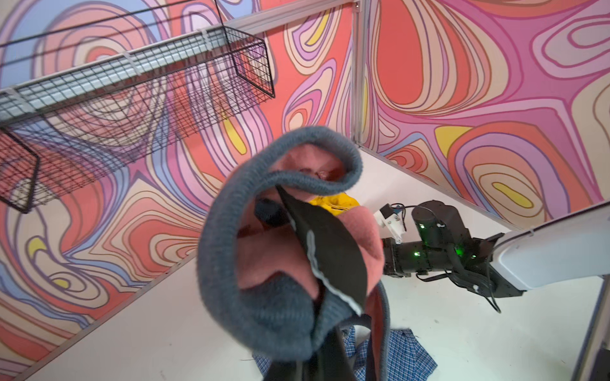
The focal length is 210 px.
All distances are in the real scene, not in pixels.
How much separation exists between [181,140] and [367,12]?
0.61 meters

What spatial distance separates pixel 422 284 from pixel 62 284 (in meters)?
0.81

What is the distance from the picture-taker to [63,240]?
449 millimetres

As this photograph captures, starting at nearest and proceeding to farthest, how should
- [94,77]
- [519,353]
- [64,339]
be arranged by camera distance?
[94,77], [519,353], [64,339]

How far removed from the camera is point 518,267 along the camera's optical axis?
0.29 meters

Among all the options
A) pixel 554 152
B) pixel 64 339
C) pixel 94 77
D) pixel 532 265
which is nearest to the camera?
pixel 532 265

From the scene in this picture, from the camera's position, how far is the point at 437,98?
578 mm

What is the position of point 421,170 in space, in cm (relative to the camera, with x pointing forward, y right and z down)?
(74.8, 40.9, -6.5)

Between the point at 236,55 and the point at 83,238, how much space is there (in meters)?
0.50

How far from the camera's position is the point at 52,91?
322 mm

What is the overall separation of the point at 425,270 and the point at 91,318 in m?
0.81

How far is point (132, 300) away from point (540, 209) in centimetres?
106.6

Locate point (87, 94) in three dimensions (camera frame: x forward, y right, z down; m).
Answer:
(0.367, -0.371, -0.153)

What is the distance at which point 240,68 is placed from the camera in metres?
0.50

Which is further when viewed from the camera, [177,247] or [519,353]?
[177,247]

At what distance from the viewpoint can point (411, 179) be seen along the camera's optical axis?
70.1cm

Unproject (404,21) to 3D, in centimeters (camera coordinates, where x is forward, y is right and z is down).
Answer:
(54.5, 25.7, -40.7)

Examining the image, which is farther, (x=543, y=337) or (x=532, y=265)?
(x=543, y=337)

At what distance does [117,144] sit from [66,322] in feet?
1.43

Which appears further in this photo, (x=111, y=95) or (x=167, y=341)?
(x=167, y=341)

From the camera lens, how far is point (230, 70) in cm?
49.9

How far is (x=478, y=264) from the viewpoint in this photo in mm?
331

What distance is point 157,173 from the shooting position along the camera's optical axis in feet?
1.67
